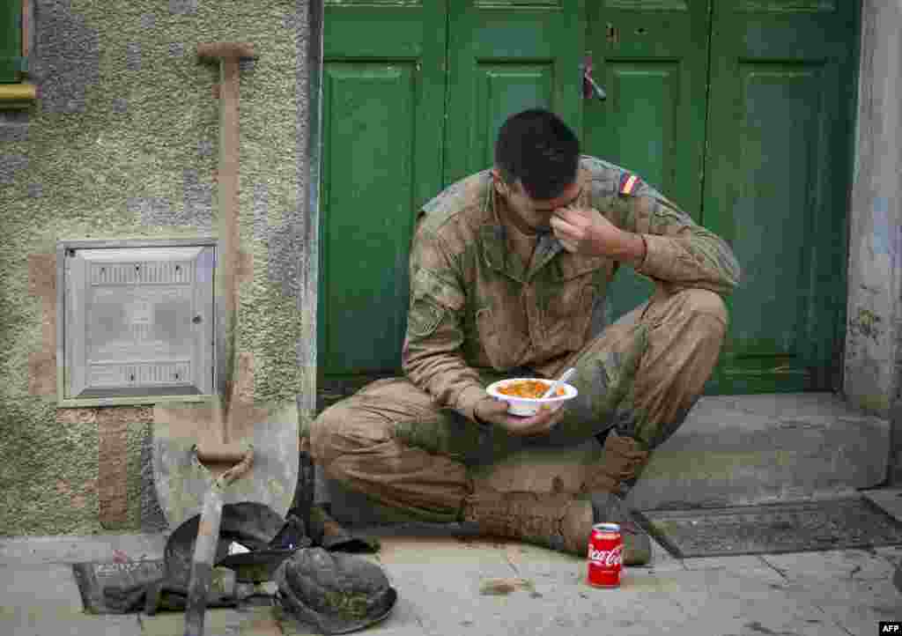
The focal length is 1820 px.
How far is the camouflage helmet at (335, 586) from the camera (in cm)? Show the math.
Edge pixels: (274, 593), (397, 593)
True size ≈ 35.0 cm
Size in pixels = 397 - 274 = 123 px
Distance = focal length · true size / size in pixels = 1820 · 35.0 / 123 = 517.9 cm
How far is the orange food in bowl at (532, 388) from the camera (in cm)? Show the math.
Edge pixels: (493, 386), (562, 388)
True size ≈ 21.1 cm
Size in pixels = √((562 - 493)² + (388 - 386)²) = 69 px
Distance = focal length · true size / size in pixels = 1820 · 21.1 / 69 = 556.6 cm
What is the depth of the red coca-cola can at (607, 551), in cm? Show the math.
Edge pixels: (605, 522), (604, 587)
True size ≈ 19.8 cm
Size in pixels = √((605 - 604)² + (587 - 522)²) = 65 px
Distance = focal length · true size / size in pixels = 1820 · 19.8 / 65 = 554.4 cm
